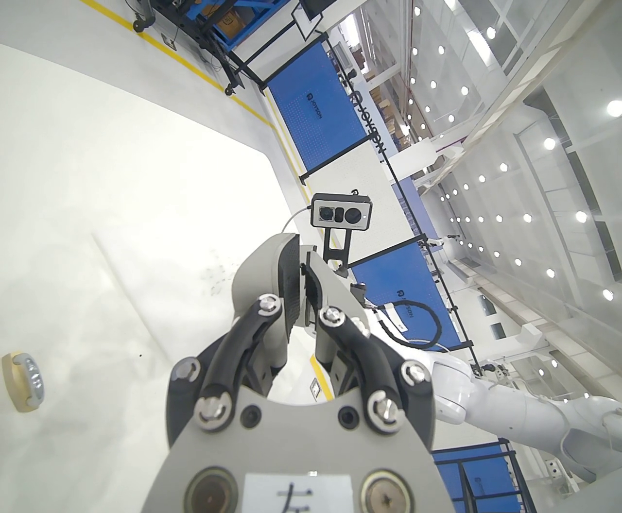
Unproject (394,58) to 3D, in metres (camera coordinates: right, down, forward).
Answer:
(2.431, -5.199, 5.783)

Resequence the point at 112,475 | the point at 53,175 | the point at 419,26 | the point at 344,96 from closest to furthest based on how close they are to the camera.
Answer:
1. the point at 112,475
2. the point at 53,175
3. the point at 344,96
4. the point at 419,26

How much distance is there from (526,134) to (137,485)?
6.397 metres

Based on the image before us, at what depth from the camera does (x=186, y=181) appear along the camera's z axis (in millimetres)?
399

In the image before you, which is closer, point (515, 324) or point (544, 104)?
point (544, 104)

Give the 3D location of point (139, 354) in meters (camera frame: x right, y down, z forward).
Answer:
(-0.180, 0.108, 0.250)

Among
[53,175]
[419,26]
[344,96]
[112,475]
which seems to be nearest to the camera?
[112,475]

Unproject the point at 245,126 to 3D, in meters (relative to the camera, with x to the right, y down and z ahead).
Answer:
(-0.570, -1.328, 2.318)

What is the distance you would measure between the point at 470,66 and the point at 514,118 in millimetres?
1372

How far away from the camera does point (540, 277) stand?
495.2 cm

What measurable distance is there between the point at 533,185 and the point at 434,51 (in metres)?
3.716

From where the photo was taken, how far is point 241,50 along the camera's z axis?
2.511 meters

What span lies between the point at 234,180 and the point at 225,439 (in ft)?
1.766

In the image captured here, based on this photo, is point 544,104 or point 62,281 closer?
point 62,281

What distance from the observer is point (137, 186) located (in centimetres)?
31.3

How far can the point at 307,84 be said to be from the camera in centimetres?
291.7

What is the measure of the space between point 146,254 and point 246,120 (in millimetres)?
2558

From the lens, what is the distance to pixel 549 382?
14.600 ft

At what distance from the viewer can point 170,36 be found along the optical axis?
5.642ft

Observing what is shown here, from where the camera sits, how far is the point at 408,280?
294.7 centimetres

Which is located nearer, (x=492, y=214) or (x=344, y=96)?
(x=344, y=96)

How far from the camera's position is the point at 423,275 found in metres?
2.867

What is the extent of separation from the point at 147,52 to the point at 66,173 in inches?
75.21
